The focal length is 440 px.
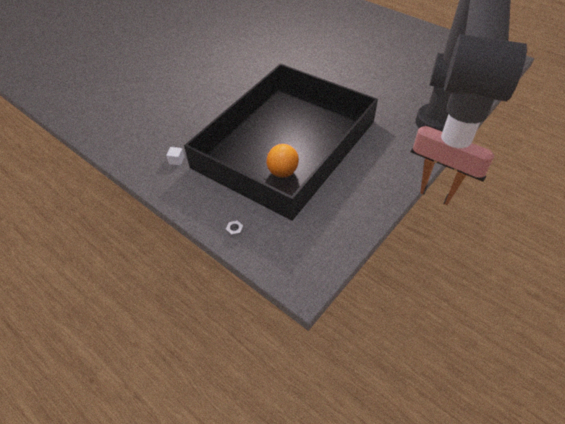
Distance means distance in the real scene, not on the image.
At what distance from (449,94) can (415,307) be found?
1.01 metres

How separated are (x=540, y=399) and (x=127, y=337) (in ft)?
5.10

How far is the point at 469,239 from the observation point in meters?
2.01

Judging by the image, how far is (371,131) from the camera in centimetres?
114.5

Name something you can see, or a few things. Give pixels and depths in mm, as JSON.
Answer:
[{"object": "nut", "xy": [234, 226], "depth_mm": 945}, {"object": "cube", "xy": [175, 155], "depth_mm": 1053}]

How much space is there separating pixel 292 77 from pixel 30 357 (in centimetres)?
145.2

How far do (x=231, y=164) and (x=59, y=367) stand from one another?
1171 mm

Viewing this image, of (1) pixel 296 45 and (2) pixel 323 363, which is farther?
(2) pixel 323 363

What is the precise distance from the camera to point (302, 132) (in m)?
1.14

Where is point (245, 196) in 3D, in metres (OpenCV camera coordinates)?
(-0.085, -0.036, 1.005)

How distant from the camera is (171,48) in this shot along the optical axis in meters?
1.42

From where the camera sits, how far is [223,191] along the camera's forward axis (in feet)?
3.35

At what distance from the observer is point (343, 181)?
1.03m

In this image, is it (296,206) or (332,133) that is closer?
(296,206)

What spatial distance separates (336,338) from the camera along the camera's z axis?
1717 millimetres

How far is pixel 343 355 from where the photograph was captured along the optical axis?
1.67 meters

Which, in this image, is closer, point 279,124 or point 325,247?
point 325,247

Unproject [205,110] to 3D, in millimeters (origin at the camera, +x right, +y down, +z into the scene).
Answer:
(-213, -282, 1211)
